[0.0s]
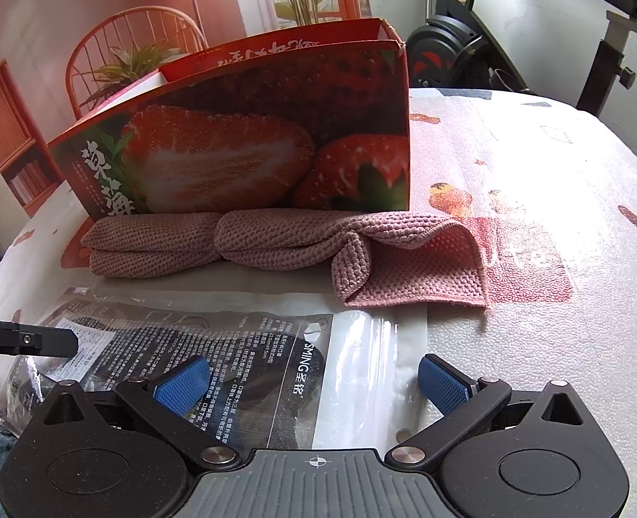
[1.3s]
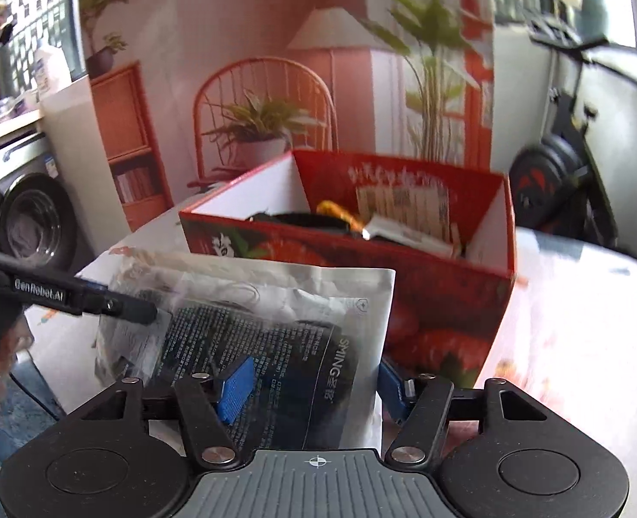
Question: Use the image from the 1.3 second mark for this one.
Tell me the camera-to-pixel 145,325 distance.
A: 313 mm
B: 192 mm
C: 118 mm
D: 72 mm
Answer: B

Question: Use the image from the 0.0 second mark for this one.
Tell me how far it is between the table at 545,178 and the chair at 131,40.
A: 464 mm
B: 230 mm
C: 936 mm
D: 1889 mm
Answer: C

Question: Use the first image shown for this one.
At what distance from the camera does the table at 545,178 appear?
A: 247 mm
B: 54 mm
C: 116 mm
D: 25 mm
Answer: A

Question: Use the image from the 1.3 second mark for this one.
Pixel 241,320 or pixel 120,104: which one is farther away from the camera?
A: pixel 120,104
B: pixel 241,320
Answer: A

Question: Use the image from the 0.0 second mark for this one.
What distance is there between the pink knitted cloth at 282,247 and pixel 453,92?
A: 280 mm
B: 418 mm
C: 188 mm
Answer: B

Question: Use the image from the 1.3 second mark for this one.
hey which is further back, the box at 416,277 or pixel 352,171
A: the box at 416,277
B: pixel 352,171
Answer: B

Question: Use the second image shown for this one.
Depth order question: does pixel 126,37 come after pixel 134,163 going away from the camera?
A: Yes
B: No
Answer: B

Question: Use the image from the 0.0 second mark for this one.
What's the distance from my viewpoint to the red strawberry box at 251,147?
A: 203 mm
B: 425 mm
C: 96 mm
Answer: A

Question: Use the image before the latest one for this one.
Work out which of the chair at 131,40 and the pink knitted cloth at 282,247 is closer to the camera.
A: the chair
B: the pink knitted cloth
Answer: B

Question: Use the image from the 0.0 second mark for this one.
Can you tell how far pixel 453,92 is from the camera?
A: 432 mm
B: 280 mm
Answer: A

